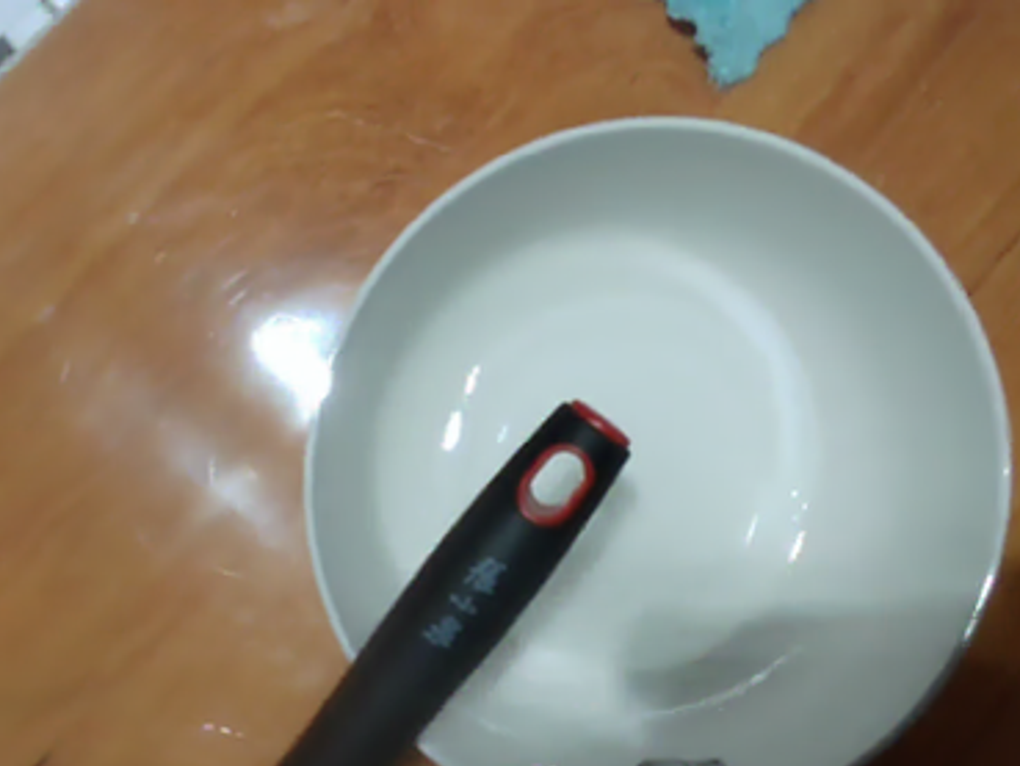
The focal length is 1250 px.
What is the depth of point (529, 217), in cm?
35.2
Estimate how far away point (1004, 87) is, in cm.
40.4
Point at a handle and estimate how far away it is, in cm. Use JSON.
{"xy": [474, 584], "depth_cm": 28.4}
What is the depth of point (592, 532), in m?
0.396
